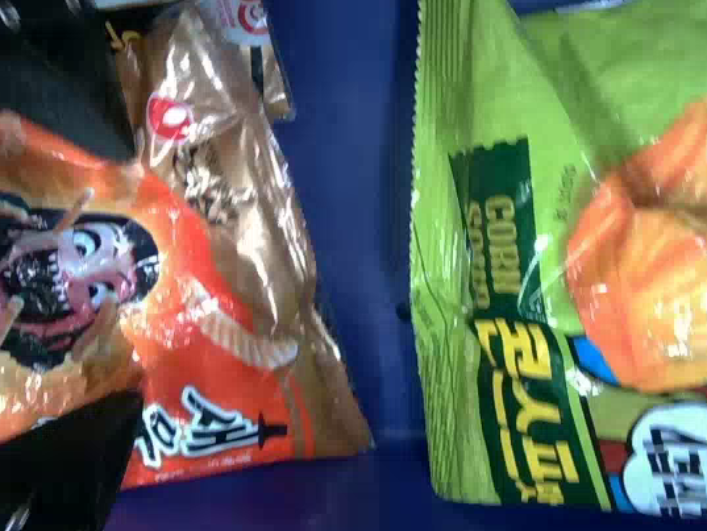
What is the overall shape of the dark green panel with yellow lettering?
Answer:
A long, narrow strip
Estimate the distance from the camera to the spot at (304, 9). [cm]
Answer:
16.1 centimeters.
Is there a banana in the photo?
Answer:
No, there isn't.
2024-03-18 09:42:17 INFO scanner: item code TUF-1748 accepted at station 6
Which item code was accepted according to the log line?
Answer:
The accepted item code was TUF-1748.
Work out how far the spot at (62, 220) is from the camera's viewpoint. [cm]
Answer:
15.6 centimeters.
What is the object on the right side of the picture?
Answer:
It is a green snack bag with Korean writing on it.
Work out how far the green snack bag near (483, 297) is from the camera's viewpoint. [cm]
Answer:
14.2 centimeters.
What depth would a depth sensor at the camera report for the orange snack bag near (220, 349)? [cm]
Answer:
17.3 centimeters.
